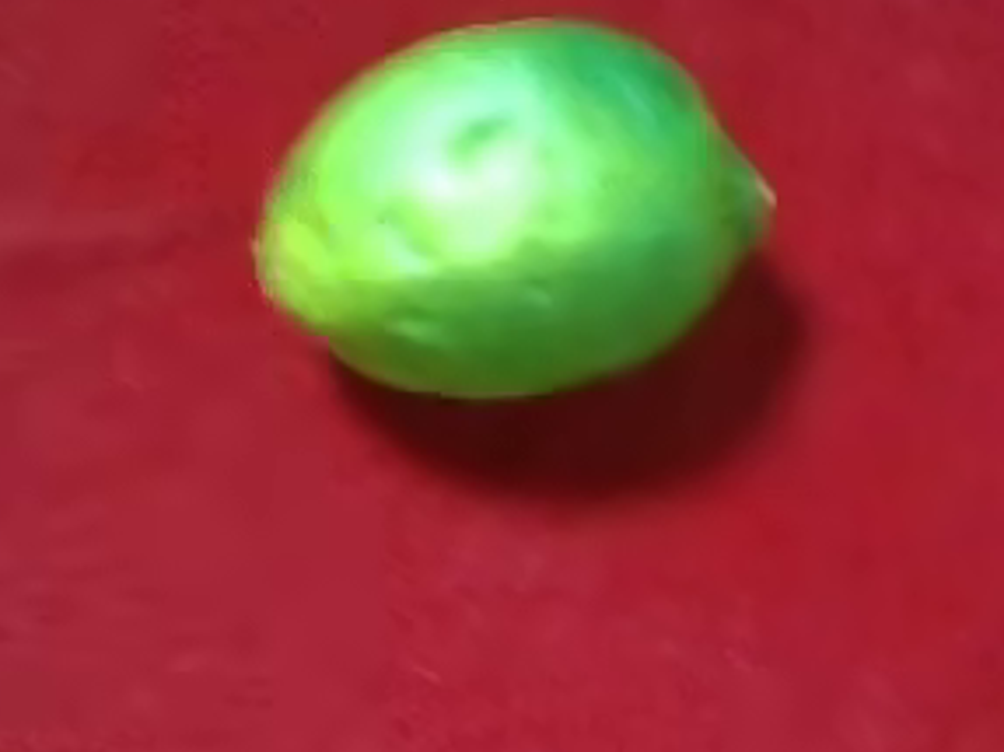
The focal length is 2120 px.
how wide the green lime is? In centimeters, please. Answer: Edge to edge, the green lime spans 7.7 cm.
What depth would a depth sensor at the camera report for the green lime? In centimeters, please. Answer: The distance between the camera and the green lime comes out to 35.6 cm.
